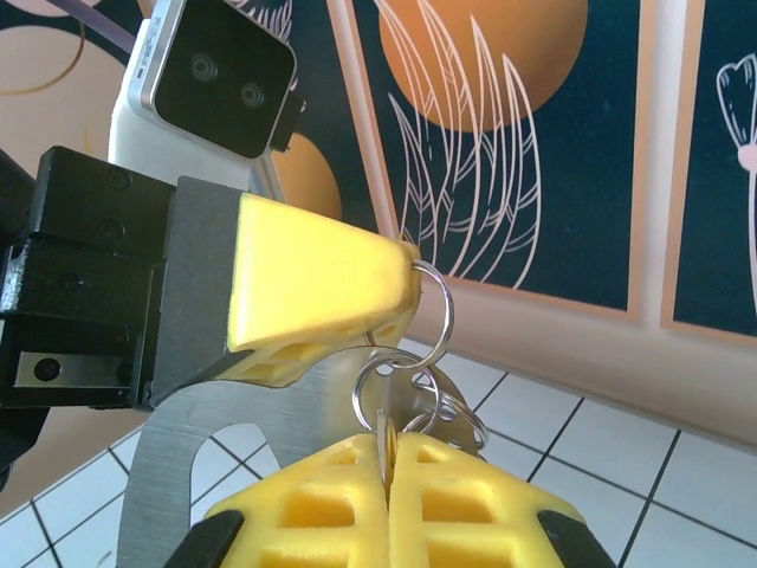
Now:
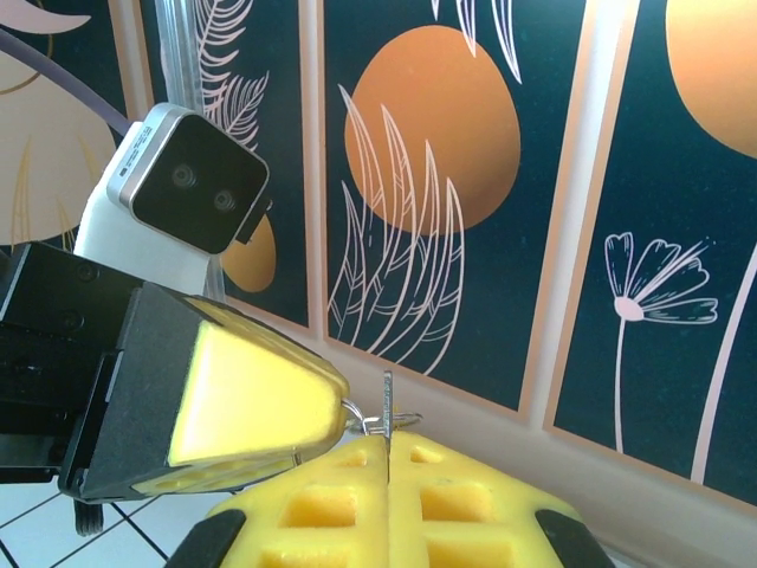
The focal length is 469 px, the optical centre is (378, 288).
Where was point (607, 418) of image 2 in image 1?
[743, 301]
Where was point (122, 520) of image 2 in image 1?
[238, 465]
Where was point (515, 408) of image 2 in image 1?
[623, 308]
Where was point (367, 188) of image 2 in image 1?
[416, 94]
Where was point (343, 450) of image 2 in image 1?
on the gripper
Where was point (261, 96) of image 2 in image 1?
[290, 24]
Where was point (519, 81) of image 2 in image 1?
out of view
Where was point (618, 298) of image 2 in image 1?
[742, 148]
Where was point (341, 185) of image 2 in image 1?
[388, 99]
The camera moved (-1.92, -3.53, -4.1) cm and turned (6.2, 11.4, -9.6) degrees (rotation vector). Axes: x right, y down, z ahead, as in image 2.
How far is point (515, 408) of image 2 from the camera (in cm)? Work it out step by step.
In image 1: (623, 308)
Lens distortion: small
Corrected for the turn = (623, 308) rotated by (-6.2, -11.4, 9.6) degrees = (507, 386)
Parallax in y = 386 − 408 = -22 px
Pixels from centre = 386 − 288 = 98 px
Depth = (focal length × move down − pixels from centre × move ahead) ÷ parallax = (469 × (-3.53) − 98 × (-4.1)) ÷ (-22) = (-1655.57 − (-401.8)) ÷ (-22) = -1253.77 ÷ (-22) = 57.0 cm
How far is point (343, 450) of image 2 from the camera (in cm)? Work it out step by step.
In image 1: it moves with the camera, so can't triangulate
Depth ≈ 8.2 cm
